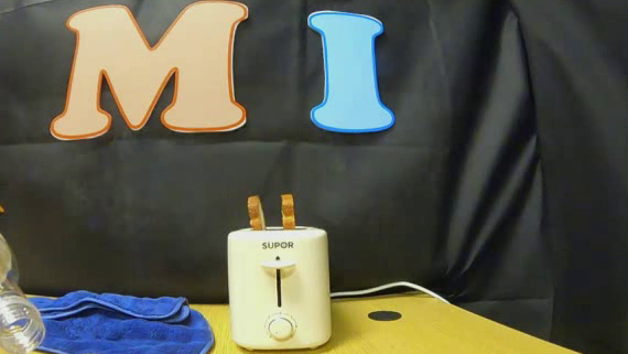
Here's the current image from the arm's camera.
Input: In the real world, how wide is the white toaster at pixel [277, 258]? Measure in centimeters.
Output: about 12.8 cm
Input: depth from camera for the white toaster at pixel [277, 258]
Measure in centimeters.
Output: about 42.6 cm
Input: How far does the camera sit from the blue towel at pixel [144, 332]? Measure in centimeters.
Output: about 42.6 cm
